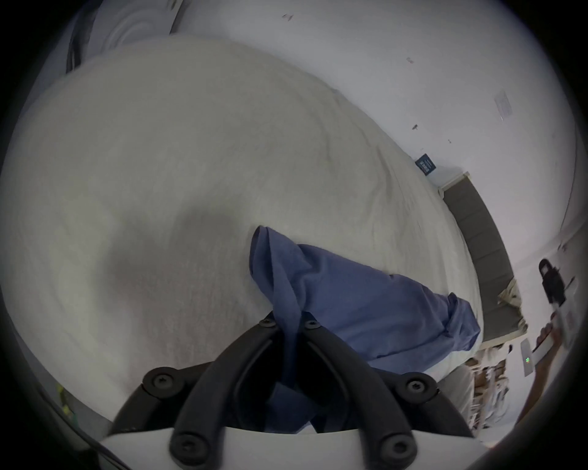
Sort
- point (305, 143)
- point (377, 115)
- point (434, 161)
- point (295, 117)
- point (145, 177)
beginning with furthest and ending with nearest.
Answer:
point (434, 161)
point (377, 115)
point (295, 117)
point (305, 143)
point (145, 177)

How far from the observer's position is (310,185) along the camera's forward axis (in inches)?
7.72

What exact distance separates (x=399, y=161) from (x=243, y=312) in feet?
2.40

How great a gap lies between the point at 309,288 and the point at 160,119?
0.23 m

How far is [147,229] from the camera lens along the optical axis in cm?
9.5

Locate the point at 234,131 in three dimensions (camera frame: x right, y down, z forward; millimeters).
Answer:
(-70, -122, 172)

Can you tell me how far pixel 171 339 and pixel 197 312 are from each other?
27mm

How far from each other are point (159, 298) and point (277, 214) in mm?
118

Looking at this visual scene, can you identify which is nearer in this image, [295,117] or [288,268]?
[288,268]

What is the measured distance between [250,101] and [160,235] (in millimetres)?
240

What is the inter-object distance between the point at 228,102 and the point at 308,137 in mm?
134

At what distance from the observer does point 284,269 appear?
0.436ft

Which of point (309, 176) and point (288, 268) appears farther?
point (309, 176)

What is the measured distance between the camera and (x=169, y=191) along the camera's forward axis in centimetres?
11.3

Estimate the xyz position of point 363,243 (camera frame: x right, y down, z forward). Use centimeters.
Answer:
(8.6, 1.0, 20.5)

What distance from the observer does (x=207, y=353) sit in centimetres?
8.8

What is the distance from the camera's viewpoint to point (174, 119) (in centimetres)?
13.6

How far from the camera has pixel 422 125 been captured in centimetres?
75.5

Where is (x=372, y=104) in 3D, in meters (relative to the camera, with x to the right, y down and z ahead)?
(0.448, -0.754, 0.745)

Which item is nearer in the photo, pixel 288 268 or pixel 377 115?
pixel 288 268

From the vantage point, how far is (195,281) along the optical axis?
103 millimetres

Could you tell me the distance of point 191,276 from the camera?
103 mm

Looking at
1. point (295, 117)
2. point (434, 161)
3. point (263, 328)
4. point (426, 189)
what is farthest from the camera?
point (434, 161)
